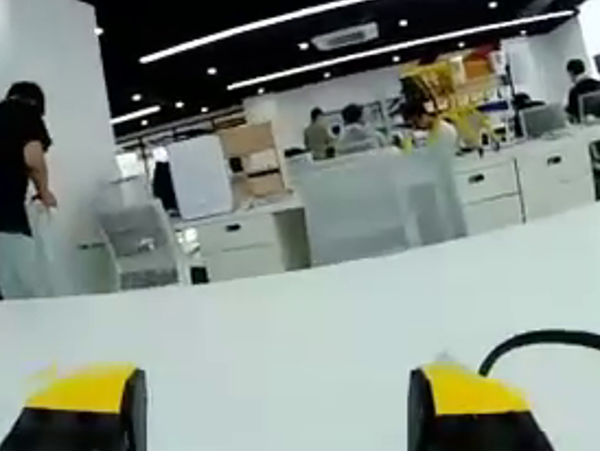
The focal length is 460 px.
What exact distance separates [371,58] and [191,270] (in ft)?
11.707

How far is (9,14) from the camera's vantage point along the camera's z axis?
2.239 meters

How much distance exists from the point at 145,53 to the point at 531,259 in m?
5.134

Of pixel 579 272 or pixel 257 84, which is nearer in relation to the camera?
pixel 579 272

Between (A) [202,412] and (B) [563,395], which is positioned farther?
(A) [202,412]

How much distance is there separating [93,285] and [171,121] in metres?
2.688

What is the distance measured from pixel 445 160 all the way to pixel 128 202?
5.865 ft

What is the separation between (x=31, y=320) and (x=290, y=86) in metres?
4.623

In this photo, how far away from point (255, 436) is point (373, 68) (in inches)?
199.38

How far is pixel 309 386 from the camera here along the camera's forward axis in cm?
42.9

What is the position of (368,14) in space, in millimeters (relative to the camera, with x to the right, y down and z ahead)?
(807, -2351, 4786)

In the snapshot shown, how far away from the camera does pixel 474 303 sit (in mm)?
527

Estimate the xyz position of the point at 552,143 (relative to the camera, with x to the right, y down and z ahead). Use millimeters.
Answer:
(1221, -347, 1966)

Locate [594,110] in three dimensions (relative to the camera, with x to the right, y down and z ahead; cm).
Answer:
(270.7, -92.1, 351.2)

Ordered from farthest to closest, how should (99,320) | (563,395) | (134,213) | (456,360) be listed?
(134,213), (99,320), (456,360), (563,395)

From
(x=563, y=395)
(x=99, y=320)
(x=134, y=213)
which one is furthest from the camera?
(x=134, y=213)

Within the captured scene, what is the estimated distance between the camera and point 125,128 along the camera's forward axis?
16.505 ft

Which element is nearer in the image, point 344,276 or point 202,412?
point 202,412

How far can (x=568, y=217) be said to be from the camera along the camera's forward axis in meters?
0.747

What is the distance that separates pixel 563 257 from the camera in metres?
0.574

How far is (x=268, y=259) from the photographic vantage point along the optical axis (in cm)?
228.8

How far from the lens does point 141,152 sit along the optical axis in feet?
16.619

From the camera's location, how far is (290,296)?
0.741 m
